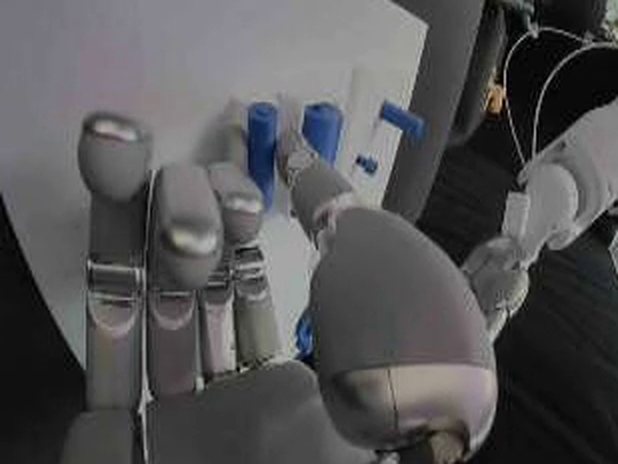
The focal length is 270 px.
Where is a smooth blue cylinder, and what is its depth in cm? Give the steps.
Pixel: (323, 121)
Edge pixels: (303, 128), (339, 134)
Span in pixels = √((339 − 303)² + (134 − 128)²) = 36 px
True span ≈ 2.1 cm
Depth = focal length × true span ÷ span in pixels = 270 × 2.1 ÷ 36 = 15.8 cm
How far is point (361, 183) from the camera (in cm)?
28.3
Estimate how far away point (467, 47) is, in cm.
47.1
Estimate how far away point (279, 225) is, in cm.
20.7
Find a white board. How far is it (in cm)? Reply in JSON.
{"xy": [163, 25], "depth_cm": 9.5}
